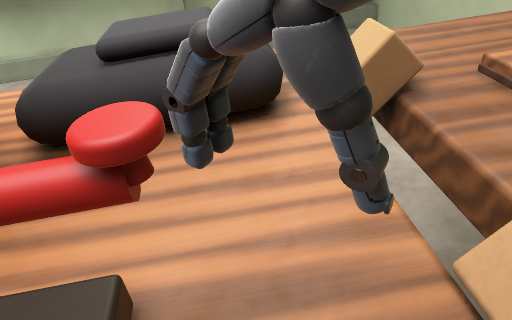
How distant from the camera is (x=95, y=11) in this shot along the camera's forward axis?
304.5cm

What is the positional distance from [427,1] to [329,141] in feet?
8.234

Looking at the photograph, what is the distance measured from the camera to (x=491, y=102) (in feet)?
1.697

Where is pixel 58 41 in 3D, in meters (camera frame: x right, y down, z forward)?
(-1.614, -0.969, 3.123)

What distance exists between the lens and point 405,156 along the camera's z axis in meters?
1.661

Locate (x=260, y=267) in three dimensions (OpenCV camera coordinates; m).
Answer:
(0.004, 0.092, 0.327)

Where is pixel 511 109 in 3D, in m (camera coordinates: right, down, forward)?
(0.332, -0.066, 0.496)

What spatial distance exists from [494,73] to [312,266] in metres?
0.449

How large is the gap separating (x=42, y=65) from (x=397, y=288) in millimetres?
3454

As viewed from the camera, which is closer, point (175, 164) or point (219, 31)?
point (219, 31)

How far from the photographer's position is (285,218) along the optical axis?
0.373m

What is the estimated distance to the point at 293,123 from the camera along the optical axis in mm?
530

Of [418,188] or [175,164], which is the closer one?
[175,164]

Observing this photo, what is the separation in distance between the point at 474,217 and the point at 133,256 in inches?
14.54

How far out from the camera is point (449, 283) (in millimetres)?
294

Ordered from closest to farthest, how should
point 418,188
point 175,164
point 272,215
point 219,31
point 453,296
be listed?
1. point 219,31
2. point 453,296
3. point 272,215
4. point 175,164
5. point 418,188

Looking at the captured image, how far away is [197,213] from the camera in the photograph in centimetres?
39.4

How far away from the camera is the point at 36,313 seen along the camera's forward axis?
0.264 metres

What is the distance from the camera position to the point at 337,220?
0.363m

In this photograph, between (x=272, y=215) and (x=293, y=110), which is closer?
(x=272, y=215)

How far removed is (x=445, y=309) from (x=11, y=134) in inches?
24.97

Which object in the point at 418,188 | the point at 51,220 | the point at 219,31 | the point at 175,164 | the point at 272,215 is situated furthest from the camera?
the point at 418,188

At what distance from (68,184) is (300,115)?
43.1 cm
